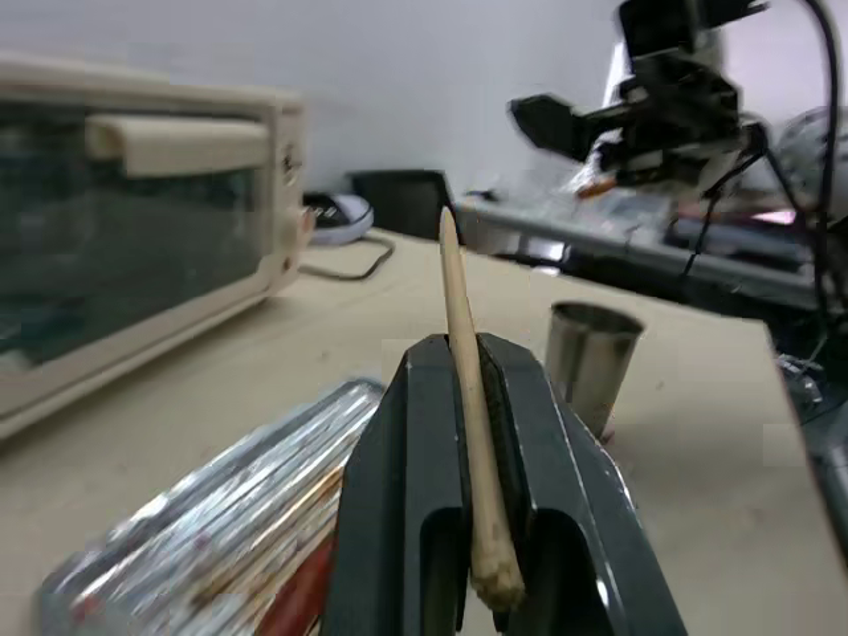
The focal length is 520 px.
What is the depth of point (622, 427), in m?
0.361
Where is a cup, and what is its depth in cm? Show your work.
Position in the image: (592, 338)
Edge pixels: (546, 351), (621, 380)
Span in the image = √((621 - 546)² + (380 - 351)²) = 80 px
Real span ≈ 5.1 cm
Distance = focal length · real span / span in the image = 520 · 5.1 / 80 = 33.1 cm
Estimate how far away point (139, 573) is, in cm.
21.1
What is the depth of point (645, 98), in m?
0.280
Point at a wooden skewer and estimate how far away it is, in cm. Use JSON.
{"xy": [496, 575], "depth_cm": 5.9}
